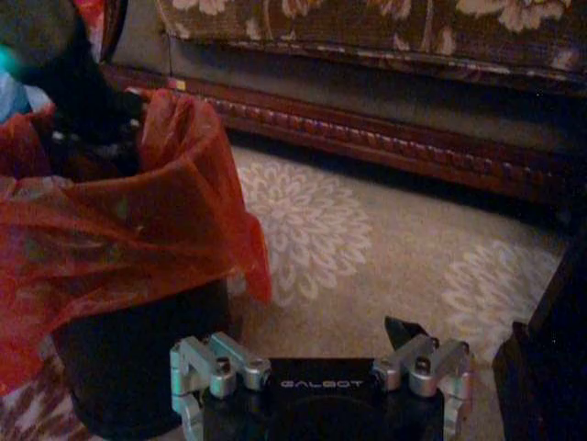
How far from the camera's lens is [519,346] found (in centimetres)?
40.6

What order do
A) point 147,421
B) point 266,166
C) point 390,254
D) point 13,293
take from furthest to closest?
1. point 266,166
2. point 390,254
3. point 147,421
4. point 13,293

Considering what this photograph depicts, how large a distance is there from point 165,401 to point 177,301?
11.4cm

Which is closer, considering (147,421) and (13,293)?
(13,293)

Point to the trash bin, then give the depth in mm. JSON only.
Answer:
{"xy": [129, 368], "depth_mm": 327}

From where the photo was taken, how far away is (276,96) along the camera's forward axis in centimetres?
79.0

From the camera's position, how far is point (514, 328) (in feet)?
1.42

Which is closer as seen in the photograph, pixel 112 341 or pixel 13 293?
pixel 13 293

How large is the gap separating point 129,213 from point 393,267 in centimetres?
49.9

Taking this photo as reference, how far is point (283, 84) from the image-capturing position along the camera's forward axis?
77.1cm

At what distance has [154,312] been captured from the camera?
1.020 feet

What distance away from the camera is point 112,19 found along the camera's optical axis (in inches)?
32.97

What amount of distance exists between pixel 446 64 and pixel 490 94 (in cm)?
15.2

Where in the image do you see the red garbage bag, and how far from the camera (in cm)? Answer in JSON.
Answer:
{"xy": [111, 221], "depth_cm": 25.9}

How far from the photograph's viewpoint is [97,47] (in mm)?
965

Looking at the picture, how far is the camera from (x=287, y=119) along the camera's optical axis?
789 mm

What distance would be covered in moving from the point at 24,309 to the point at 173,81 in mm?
703

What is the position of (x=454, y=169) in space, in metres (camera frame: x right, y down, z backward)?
(0.370, -0.099, -0.697)

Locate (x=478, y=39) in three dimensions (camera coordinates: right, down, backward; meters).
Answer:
(0.320, -0.247, -0.522)
